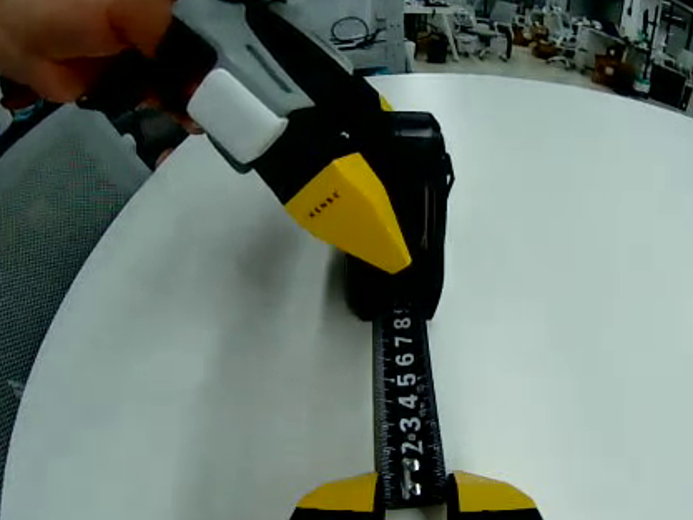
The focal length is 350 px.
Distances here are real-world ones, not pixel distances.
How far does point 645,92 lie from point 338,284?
4923 mm

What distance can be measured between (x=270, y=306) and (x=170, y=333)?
0.219ft

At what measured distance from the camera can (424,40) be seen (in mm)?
3451

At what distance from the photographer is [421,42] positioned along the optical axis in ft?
11.462

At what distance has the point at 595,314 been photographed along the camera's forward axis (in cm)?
15.1

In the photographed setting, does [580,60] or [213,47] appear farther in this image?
[580,60]

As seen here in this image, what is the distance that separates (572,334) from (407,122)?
13.0 cm

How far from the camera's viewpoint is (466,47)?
3.673 metres

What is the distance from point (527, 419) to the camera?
0.121m

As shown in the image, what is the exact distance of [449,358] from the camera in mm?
150

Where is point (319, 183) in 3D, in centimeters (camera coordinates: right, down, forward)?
(-0.9, -2.5, 11.5)

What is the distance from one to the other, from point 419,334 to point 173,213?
25.3cm

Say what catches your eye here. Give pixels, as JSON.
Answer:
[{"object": "grey mesh chair", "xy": [0, 331]}]

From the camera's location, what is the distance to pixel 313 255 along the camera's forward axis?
8.55 inches

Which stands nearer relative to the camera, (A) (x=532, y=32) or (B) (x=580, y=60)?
(B) (x=580, y=60)

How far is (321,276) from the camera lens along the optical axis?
7.94 inches

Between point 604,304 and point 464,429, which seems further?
point 604,304

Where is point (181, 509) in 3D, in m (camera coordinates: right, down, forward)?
(-0.081, 0.103, 0.115)
